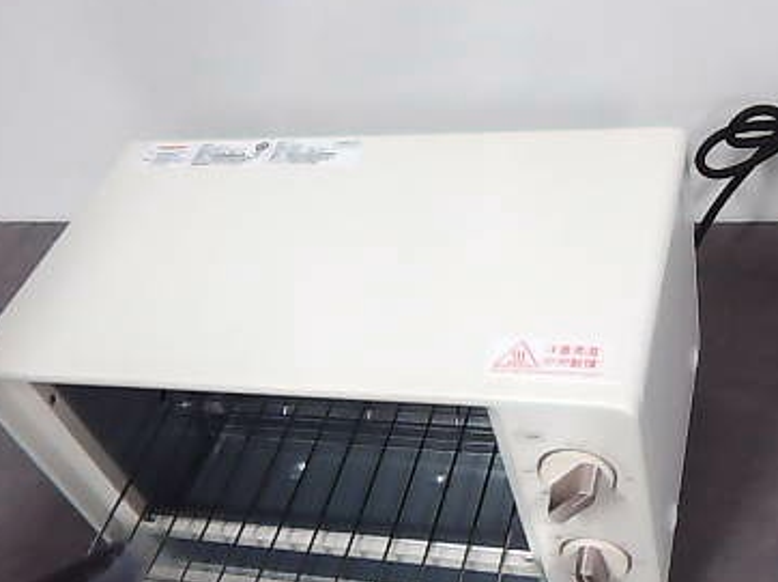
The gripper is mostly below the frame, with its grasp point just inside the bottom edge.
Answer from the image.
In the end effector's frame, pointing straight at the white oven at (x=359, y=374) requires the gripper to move down.
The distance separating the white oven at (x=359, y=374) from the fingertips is 32.5 centimeters.
